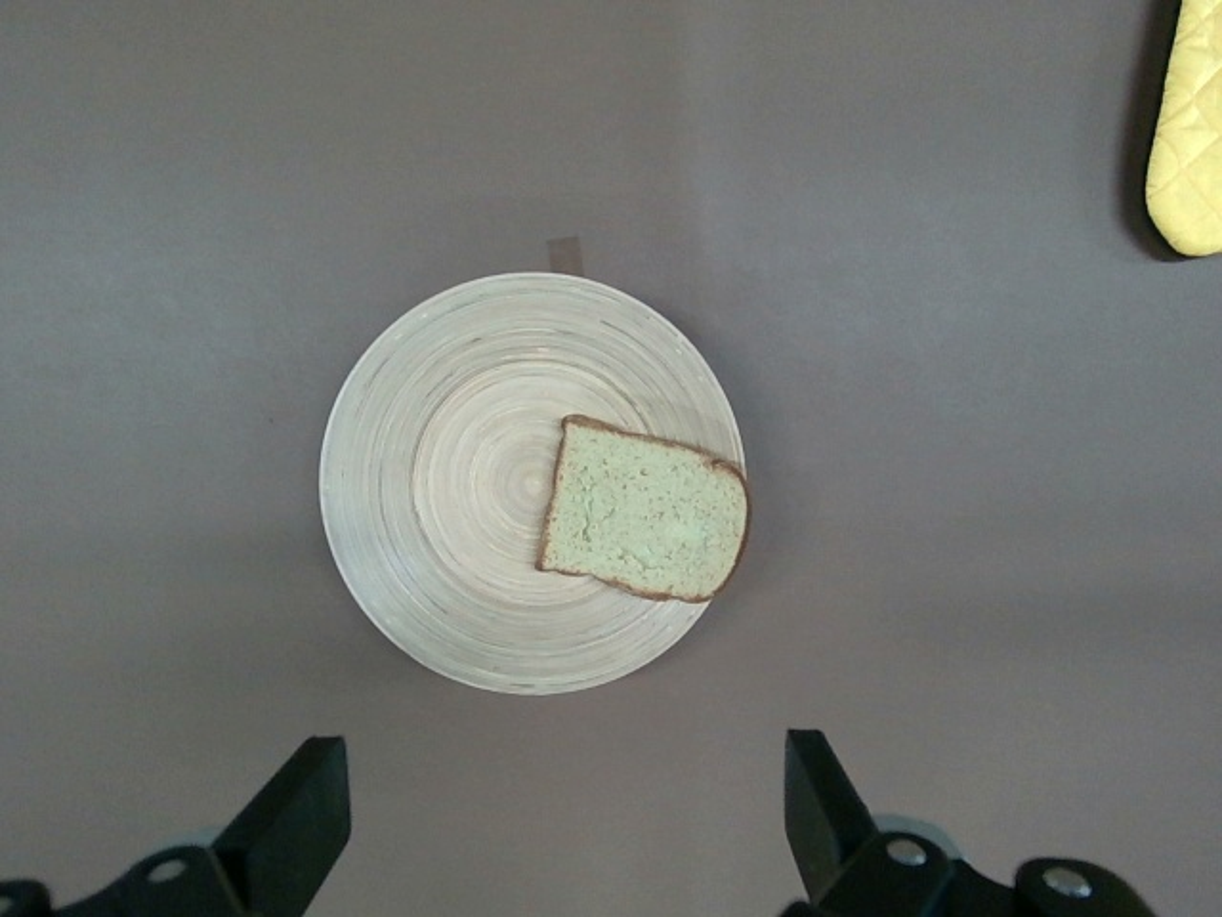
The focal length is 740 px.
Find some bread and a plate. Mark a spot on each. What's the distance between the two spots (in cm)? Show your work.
Bread: pixel (646, 511), depth ≈ 51.8 cm
Plate: pixel (443, 428), depth ≈ 54.5 cm
Gap across the image ≈ 15.9 cm
Depth gap = 54.5 - 51.8 = 2.7 cm
Total distance = √(gap across the image² + depth gap²) = √(15.9² + 2.7²) = 16.1 cm
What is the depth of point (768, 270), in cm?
54.5
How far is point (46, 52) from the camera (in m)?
0.527
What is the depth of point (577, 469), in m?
0.530
